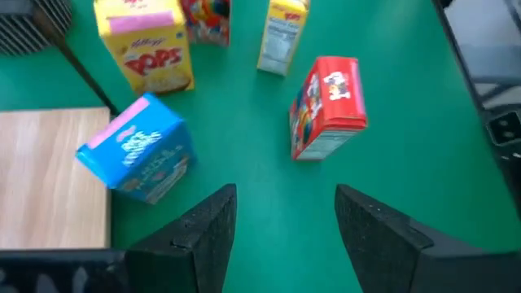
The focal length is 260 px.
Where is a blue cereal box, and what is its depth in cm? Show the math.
Pixel: (138, 155)
Endpoints: (107, 185), (177, 116)
Size in pixels = √((177 − 107)² + (185 − 116)²) = 98 px
Physical size ≈ 7.1 cm
Depth = focal length × physical size ÷ size in pixels = 260 × 7.1 ÷ 98 = 18.8 cm
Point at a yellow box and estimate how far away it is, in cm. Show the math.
Pixel: (142, 28)
Endpoints: (108, 49), (187, 38)
Size in pixels = √((187 − 108)² + (49 − 38)²) = 80 px
Physical size ≈ 7.3 cm
Depth = focal length × physical size ÷ size in pixels = 260 × 7.3 ÷ 80 = 23.7 cm
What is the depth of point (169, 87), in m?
0.330
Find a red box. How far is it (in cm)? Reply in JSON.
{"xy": [328, 118], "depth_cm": 23.4}
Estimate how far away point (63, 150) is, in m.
0.261
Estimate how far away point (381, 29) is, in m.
0.443
